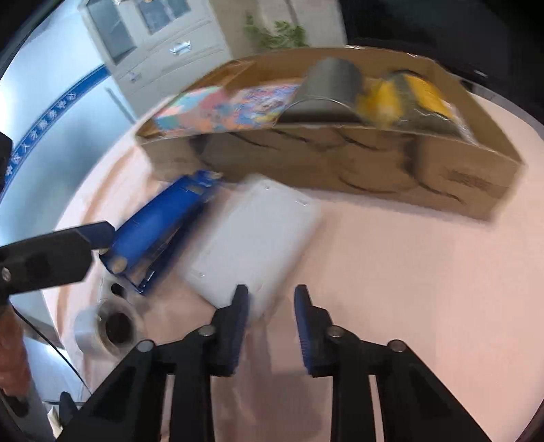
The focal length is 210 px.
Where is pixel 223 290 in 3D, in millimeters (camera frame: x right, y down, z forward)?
(-36, 50, 146)

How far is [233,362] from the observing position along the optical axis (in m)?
0.065

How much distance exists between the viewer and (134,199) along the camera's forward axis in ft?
0.938

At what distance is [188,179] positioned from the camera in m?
0.222

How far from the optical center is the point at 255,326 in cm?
14.7

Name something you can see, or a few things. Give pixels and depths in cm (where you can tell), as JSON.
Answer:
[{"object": "blue board", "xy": [159, 224], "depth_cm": 17.4}, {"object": "clear roll", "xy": [107, 323]}, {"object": "cardboard box", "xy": [340, 162], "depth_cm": 17.7}, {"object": "white box", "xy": [250, 244], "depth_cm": 15.7}]

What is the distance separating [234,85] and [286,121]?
0.733 feet

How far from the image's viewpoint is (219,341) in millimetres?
72

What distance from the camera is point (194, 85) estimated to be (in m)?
0.323

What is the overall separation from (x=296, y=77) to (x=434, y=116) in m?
0.397

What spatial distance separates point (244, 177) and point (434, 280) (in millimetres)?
217

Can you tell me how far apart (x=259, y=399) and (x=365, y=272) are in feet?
0.417

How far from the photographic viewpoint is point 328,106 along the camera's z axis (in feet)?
0.481

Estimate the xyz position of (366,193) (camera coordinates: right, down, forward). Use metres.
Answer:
(0.093, -0.028, 0.194)

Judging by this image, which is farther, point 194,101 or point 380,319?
point 194,101

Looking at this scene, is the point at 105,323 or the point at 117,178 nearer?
the point at 105,323

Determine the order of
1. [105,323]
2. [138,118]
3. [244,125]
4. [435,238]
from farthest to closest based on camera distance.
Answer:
[138,118]
[244,125]
[435,238]
[105,323]

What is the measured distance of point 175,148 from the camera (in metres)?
0.224
